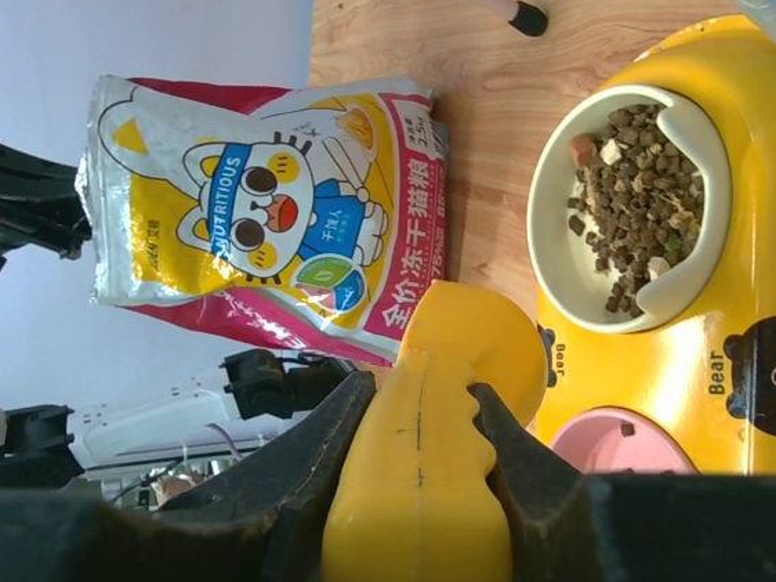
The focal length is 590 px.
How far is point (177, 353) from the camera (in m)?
1.039
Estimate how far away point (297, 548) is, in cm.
6.9
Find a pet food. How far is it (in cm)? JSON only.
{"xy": [638, 191], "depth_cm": 30.6}
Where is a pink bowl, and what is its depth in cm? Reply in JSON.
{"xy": [610, 440], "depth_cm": 34.9}
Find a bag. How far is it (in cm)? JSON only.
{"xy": [265, 190], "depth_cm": 43.4}
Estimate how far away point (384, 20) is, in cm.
69.7
